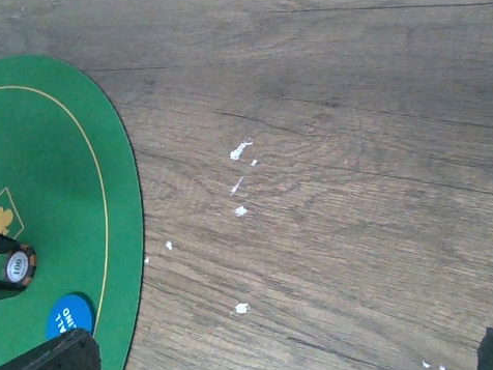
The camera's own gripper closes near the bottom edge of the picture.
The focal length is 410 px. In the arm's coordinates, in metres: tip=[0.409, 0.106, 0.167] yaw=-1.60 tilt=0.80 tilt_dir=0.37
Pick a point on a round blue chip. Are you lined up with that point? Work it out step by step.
Round blue chip: pixel (71, 312)
Spot straight below the gripper: (386, 337)
Gap right in the image ≈ -0.242 m
Gap up in the image ≈ 0.015 m
Image right, in the arm's axes = (cos(yaw), sin(yaw)) = (cos(-1.60), sin(-1.60)) = (-0.029, -1.000)
Image up, in the arm's axes = (-sin(yaw), cos(yaw)) = (1.000, -0.029)
Move = gap right × image right + gap up × image up = -0.242 × (-0.029, -1.000) + 0.015 × (1.000, -0.029) = (0.022, 0.242) m
New position = tip + move = (0.409, 0.106) + (0.022, 0.242) = (0.431, 0.348) m
Length of the move = √(0.022² + 0.242²) = 0.243 m
Lined up (within 0.02 m)? 0.243 ≥ 0.02, so no
